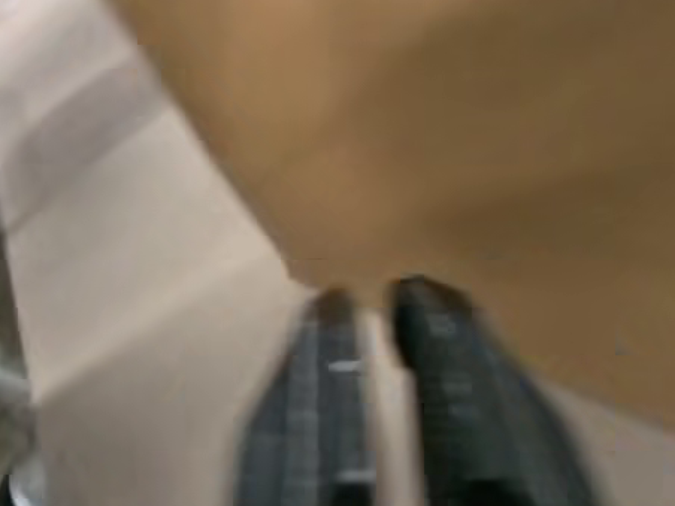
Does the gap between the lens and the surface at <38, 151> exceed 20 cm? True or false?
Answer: True
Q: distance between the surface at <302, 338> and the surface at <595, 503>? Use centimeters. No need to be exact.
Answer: Roughly 4 cm in a straight line.
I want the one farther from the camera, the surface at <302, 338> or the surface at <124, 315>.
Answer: The surface at <124, 315> is farther.
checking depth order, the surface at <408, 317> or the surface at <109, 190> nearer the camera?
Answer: Closer: the surface at <408, 317>
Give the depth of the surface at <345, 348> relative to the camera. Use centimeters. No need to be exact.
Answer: It's roughly 8 cm from the lens.
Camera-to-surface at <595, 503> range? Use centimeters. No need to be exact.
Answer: The depth is 6 cm.
